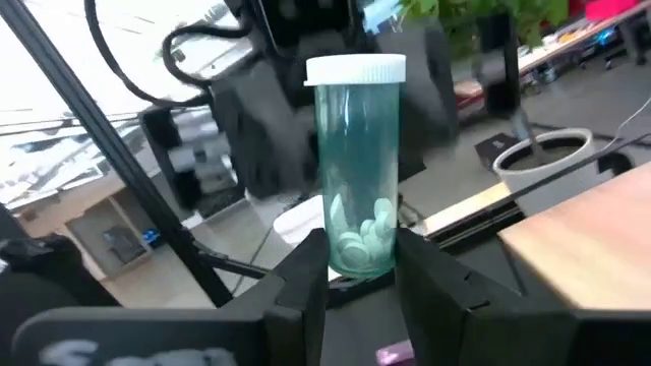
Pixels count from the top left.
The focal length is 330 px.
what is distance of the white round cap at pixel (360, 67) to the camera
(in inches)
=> Its depth is about 3.2 inches.
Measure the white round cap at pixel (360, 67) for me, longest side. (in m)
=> Roughly 0.026 meters at its longest.
